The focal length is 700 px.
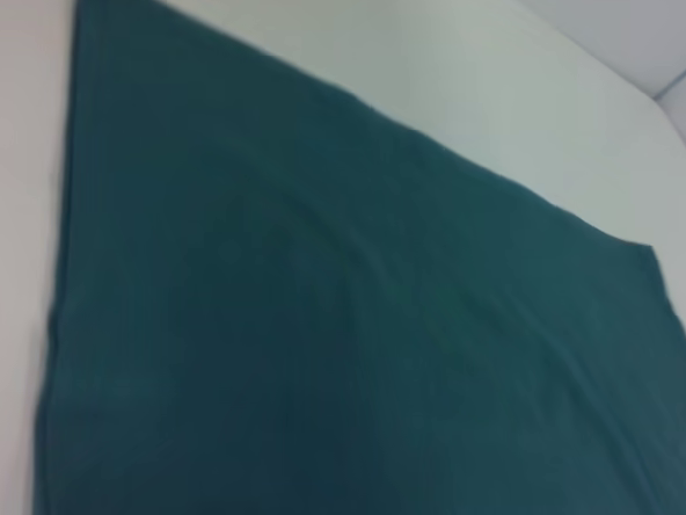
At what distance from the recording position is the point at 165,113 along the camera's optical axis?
360 mm

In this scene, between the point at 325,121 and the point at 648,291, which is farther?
the point at 648,291

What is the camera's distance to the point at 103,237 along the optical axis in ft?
0.947

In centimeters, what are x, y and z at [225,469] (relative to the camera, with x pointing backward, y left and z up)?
(-26.2, 4.4, -7.9)

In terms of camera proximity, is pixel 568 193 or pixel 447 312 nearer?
pixel 447 312

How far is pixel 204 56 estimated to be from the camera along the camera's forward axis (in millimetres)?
411

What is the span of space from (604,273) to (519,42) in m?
0.346

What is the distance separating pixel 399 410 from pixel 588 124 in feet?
1.826

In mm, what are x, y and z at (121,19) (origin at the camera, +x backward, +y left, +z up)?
(-381, 119, 128)

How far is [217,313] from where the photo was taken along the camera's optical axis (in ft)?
1.000

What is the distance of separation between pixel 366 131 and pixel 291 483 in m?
0.267

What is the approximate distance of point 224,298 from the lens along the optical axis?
1.025 ft

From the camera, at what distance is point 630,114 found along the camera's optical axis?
92.1 centimetres

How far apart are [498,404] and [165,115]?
23.5cm

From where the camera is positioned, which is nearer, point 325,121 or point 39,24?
point 39,24

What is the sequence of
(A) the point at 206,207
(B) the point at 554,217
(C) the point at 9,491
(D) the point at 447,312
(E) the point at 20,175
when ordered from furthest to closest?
(B) the point at 554,217 → (D) the point at 447,312 → (A) the point at 206,207 → (E) the point at 20,175 → (C) the point at 9,491

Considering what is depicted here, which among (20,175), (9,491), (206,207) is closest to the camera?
(9,491)

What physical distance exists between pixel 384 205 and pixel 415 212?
2.8 cm

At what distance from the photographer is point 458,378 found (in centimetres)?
38.1

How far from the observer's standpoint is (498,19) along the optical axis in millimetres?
811

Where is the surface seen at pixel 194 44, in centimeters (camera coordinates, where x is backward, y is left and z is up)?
(-41.1, 8.6, 12.3)

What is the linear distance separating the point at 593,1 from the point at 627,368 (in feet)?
1.922

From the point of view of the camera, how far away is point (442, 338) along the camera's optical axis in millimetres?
394
